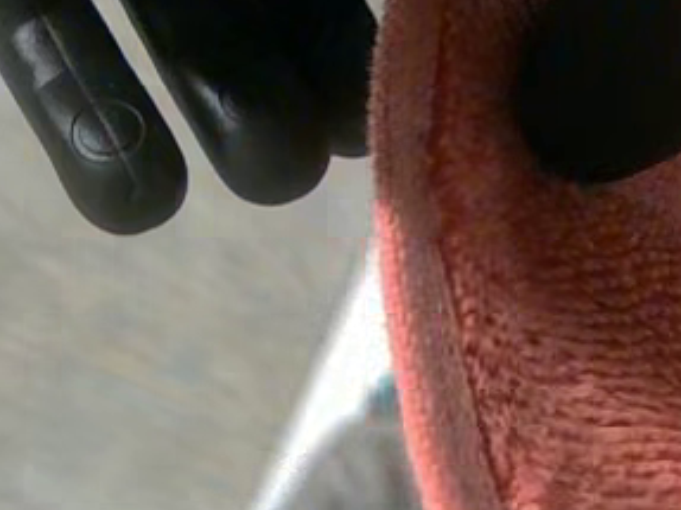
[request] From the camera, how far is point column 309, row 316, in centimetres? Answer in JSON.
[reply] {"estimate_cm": 76.3}
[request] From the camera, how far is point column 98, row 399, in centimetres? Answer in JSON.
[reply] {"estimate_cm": 71.7}
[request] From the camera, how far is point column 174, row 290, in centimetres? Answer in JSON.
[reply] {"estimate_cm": 72.5}
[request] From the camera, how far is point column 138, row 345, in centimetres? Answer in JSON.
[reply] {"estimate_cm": 72.1}
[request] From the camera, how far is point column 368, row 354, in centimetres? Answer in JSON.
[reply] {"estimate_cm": 69.7}
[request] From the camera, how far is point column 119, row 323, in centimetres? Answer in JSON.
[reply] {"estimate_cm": 71.4}
